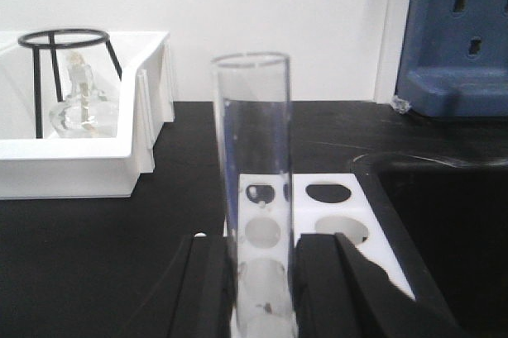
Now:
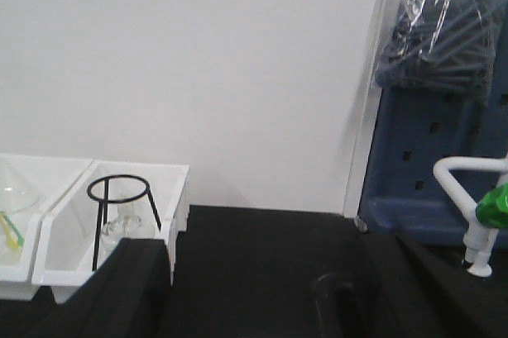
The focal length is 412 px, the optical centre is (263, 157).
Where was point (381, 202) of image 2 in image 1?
[426, 72]
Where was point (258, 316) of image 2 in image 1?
hidden
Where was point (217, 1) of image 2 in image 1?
out of view
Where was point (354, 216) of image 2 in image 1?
[390, 99]
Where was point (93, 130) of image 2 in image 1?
[41, 2]
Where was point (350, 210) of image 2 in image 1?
[383, 94]
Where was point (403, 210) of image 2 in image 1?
[456, 78]
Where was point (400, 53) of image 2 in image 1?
out of view
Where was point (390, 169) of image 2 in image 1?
[437, 25]
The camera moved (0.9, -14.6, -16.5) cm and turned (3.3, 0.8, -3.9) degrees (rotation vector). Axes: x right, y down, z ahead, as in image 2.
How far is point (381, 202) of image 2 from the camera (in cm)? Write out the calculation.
Same point in image 1: (426, 72)
Lens distortion: small
Corrected for the turn = (426, 72) rotated by (-3.3, -0.8, 3.9) degrees = (422, 108)
Parallax in y = 108 - 202 = -94 px
Pixels from centre = 108 - 157 = -49 px
Depth = (focal length * move down - pixels from centre * move ahead) / parallax = (412 * (-14.6) - (-49) * (-16.5)) / (-94) = (-6015.2 - 808.5) / (-94) = -6823.7 / (-94) = 72.6 cm
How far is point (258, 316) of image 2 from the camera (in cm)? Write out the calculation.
Same point in image 1: hidden, so can't triangulate
Depth ~ 53.9 cm
